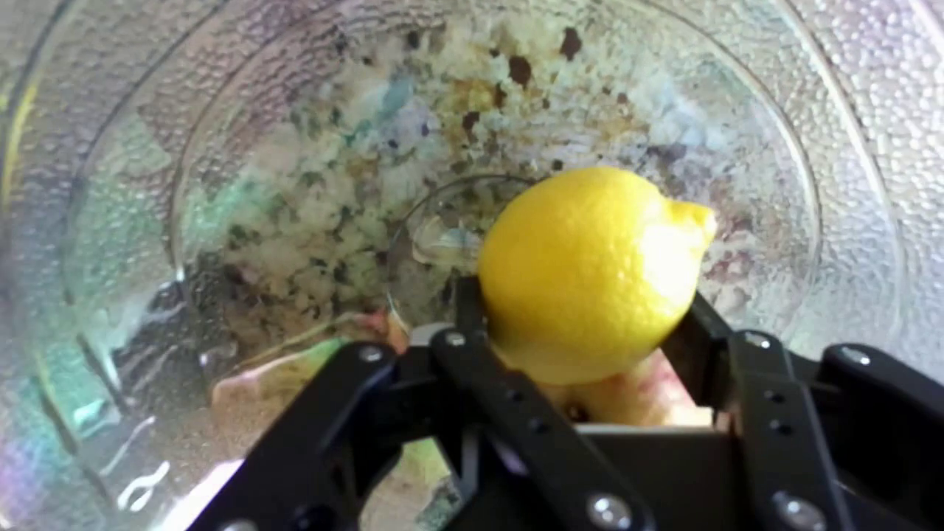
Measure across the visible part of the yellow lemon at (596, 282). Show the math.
True size ≈ 5.8 cm
Opposite edges: (487, 232), (679, 320)
Apparent size = √((679 − 487)² + (320 − 232)²) = 211 px
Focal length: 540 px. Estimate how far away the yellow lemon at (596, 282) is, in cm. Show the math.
Depth = focal length × true size / apparent size = 540 × 5.8 / 211 = 14.8 cm
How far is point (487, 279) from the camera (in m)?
0.154
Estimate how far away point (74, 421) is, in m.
0.164
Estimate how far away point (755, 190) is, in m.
0.232
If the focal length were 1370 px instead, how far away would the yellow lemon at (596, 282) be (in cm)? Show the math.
Depth = focal length × true size / apparent size = 1370 × 5.8 / 211 = 37.7 cm
